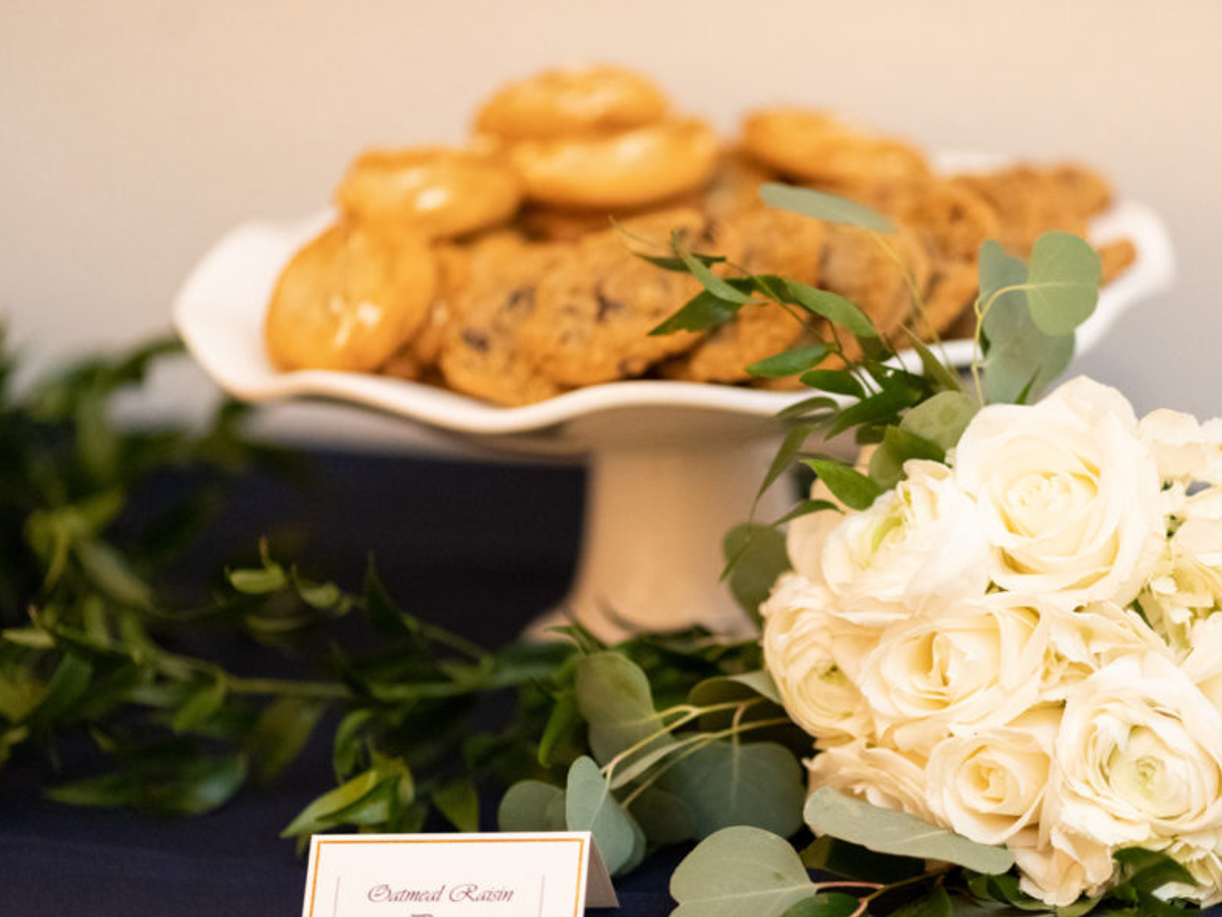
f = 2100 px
Compute the real length of the stack of cookies.
11.7 in.
